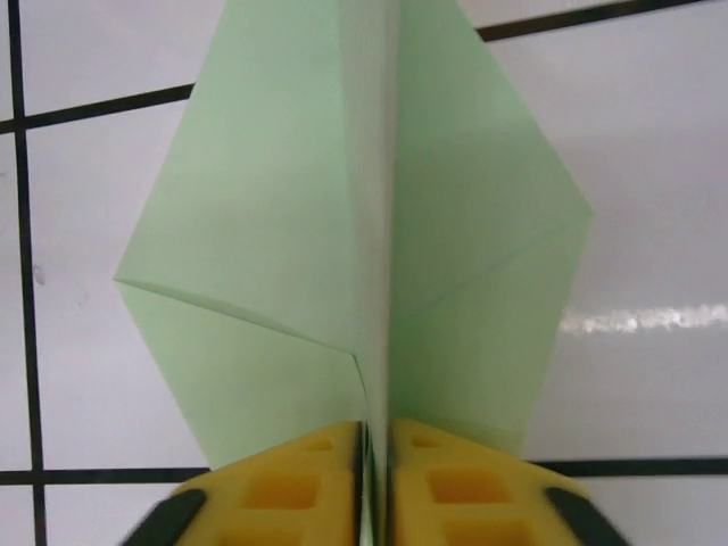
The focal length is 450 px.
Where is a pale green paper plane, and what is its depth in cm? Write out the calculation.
Pixel: (357, 241)
Edges: (157, 179), (564, 303)
Span in the image = sqrt((564 - 157)^2 + (303 - 179)^2) = 425 px
True span ≈ 10.6 cm
Distance = focal length * true span / span in the image = 450 * 10.6 / 425 = 11.2 cm
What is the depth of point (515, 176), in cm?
10.1
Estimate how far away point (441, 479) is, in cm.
6.9
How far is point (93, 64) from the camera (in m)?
0.12
